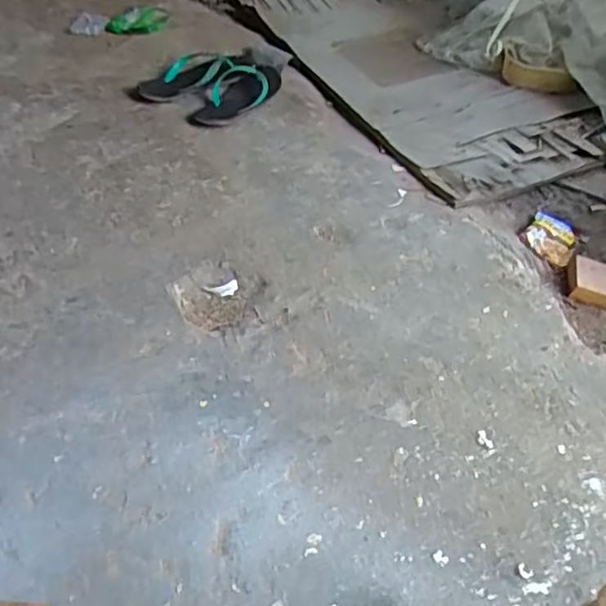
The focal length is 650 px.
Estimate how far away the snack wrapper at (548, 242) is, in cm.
122.7
